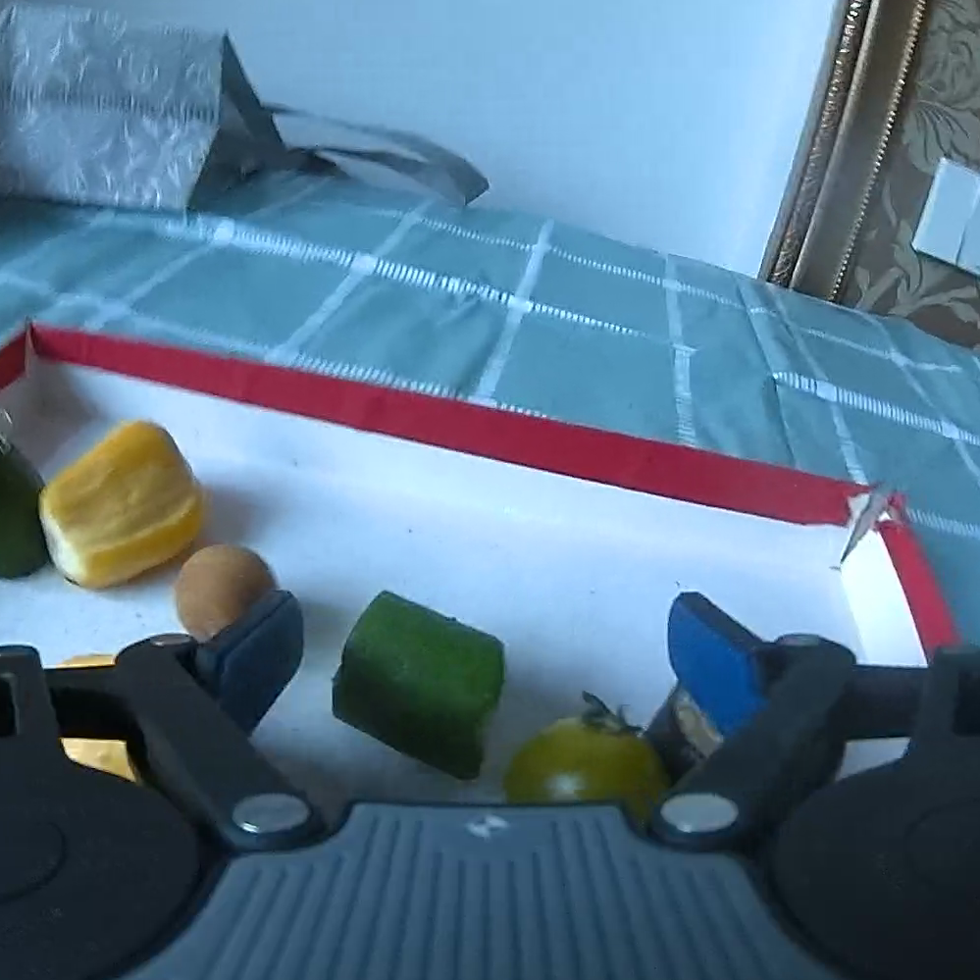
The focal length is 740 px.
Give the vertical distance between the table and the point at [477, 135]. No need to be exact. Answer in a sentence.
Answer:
It's 1 inch up.
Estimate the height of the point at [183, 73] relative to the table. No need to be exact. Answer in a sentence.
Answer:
It's 4 inches up.
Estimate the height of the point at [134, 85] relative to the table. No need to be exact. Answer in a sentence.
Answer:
It's 3 inches up.
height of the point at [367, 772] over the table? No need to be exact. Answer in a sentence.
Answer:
It's 0 inches up.
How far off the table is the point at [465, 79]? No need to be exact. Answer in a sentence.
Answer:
It's 3 inches up.
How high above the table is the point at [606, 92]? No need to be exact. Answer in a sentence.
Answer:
Its height is 4 inches.
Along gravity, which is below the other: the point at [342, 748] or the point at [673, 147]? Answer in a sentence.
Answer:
The point at [342, 748] is lower.
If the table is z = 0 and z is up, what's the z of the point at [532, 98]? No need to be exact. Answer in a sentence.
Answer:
Its height is 3 inches.
